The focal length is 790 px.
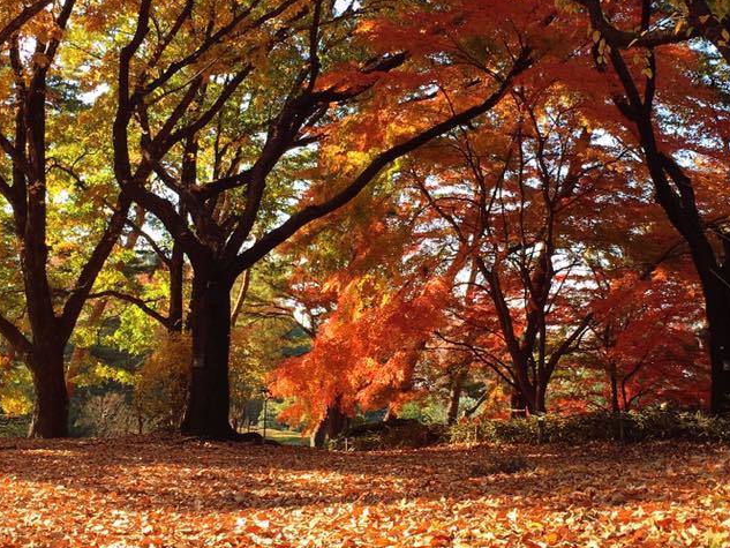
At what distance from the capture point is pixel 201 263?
12.6 metres

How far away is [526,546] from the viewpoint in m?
4.49

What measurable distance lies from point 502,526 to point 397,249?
24.4ft

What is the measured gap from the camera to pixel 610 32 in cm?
658

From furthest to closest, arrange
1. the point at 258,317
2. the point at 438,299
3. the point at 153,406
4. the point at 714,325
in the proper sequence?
the point at 258,317
the point at 153,406
the point at 438,299
the point at 714,325

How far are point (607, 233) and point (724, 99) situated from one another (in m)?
2.73

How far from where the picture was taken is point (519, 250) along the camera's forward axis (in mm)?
12601

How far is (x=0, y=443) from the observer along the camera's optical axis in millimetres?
11840

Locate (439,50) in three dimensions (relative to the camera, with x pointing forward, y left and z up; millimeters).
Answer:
(10218, -988, 2946)

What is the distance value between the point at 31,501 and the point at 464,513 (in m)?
3.67

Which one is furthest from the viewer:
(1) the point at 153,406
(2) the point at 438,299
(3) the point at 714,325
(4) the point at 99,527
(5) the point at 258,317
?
(5) the point at 258,317

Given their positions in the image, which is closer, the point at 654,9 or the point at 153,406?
the point at 654,9

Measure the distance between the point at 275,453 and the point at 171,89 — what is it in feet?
20.8

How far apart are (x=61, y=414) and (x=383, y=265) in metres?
6.30

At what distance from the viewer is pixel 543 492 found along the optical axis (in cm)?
643

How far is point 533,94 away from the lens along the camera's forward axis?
34.7ft

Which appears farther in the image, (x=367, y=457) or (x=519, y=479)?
(x=367, y=457)

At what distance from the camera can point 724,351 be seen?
977 cm

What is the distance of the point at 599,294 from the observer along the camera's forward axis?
13122 millimetres

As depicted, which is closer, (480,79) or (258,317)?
(480,79)

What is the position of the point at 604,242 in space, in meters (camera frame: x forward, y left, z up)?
(12.40, -3.78, 0.50)

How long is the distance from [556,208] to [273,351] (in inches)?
687

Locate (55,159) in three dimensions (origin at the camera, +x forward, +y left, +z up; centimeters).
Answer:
(1581, 624, 231)
